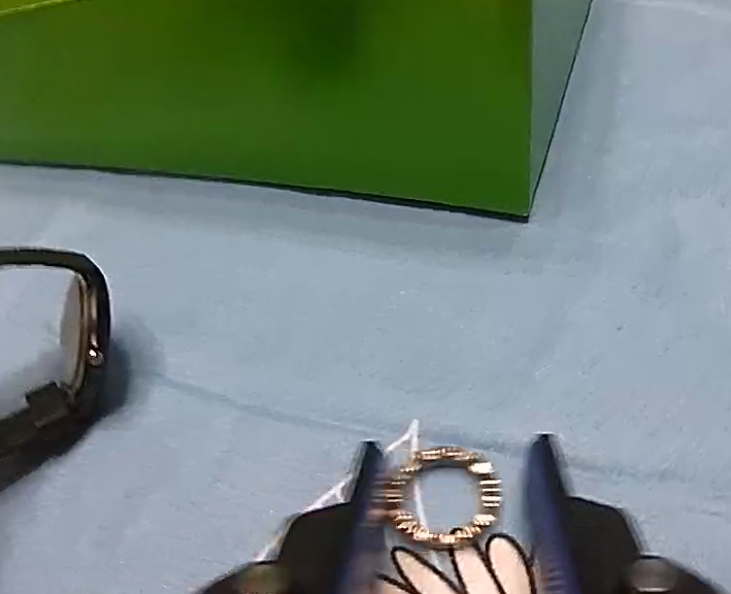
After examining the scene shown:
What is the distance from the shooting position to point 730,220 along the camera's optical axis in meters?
0.168

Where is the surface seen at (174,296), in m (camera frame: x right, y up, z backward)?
(-0.056, 0.000, -0.181)

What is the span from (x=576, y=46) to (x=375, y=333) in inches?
6.17

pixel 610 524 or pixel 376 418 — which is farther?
pixel 376 418

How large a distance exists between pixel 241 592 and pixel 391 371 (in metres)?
0.080

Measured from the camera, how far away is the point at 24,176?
0.817ft

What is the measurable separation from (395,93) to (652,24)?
18.0 centimetres

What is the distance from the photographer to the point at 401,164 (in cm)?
18.1

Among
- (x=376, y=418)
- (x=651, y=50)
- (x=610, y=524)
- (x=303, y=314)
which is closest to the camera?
(x=610, y=524)

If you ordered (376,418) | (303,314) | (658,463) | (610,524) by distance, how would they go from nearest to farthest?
(610,524) < (658,463) < (376,418) < (303,314)

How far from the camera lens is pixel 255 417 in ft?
0.486

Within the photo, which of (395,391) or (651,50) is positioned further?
(651,50)

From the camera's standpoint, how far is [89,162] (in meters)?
0.236

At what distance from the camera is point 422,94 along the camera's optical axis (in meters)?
0.160

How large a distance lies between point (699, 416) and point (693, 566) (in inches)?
1.46

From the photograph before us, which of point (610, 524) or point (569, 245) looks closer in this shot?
point (610, 524)

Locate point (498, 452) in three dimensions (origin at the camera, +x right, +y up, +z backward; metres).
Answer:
(0.028, -0.033, -0.132)

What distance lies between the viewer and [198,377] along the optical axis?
0.159 m

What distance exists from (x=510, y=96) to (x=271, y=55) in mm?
67

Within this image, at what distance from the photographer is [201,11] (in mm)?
163

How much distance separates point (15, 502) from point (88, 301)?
0.056m

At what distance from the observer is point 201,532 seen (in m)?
0.129

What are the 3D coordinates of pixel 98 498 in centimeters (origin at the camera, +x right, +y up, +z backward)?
(-6.6, -4.8, -13.8)
